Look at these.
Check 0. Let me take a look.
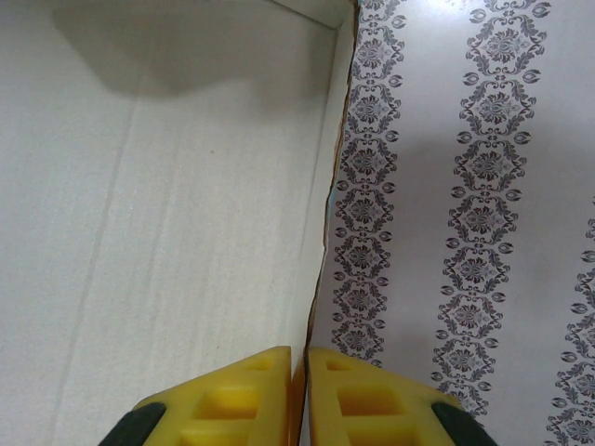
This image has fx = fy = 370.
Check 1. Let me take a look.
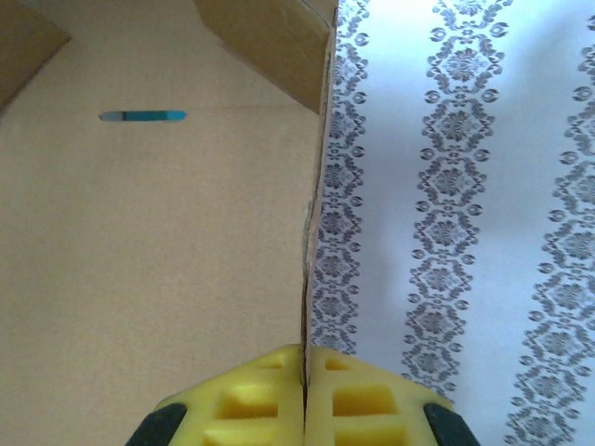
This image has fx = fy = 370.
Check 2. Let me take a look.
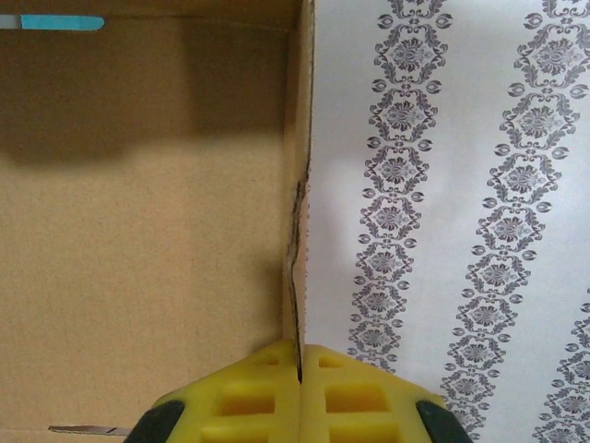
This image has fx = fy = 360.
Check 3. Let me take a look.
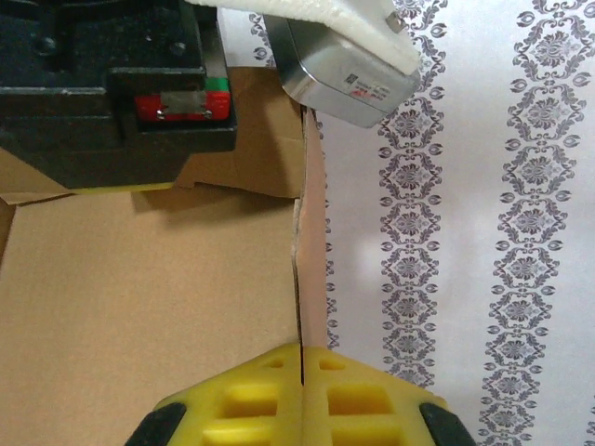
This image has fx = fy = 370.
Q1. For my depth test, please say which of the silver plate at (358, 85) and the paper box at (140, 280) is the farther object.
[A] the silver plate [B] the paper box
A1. [B]

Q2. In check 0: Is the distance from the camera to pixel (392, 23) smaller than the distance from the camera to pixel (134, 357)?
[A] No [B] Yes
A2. [A]

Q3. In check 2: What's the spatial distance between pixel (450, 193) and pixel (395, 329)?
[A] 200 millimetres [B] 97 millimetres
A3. [A]

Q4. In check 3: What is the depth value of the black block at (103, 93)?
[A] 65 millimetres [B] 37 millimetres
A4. [A]

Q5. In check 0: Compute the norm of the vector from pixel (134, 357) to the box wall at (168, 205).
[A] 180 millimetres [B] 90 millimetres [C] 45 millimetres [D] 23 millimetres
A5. [C]

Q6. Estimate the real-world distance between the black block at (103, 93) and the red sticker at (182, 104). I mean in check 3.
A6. 17 millimetres

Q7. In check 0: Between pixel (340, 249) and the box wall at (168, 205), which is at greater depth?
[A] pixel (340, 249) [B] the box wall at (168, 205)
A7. [A]

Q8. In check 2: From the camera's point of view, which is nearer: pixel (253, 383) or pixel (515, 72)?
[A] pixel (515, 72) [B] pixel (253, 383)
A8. [B]

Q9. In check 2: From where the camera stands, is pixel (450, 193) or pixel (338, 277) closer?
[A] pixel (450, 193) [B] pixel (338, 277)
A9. [A]

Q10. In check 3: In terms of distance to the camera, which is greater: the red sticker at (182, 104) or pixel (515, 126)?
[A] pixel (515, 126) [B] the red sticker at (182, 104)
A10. [A]

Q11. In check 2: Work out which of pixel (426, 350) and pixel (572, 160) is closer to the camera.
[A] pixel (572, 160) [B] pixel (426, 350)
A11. [A]

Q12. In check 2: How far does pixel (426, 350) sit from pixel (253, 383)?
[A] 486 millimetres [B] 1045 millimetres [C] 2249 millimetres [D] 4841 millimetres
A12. [A]

